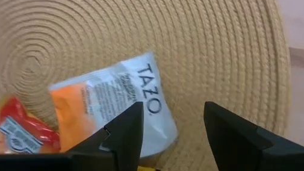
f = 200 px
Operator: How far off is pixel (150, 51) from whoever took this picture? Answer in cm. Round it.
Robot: 14 cm
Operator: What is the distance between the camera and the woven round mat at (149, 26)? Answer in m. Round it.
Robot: 0.15 m
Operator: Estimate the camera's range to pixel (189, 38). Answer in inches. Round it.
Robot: 6 in
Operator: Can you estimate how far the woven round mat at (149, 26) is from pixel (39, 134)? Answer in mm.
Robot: 111 mm
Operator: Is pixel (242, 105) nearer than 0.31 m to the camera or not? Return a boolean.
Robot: True
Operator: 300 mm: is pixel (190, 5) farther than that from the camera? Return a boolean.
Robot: False
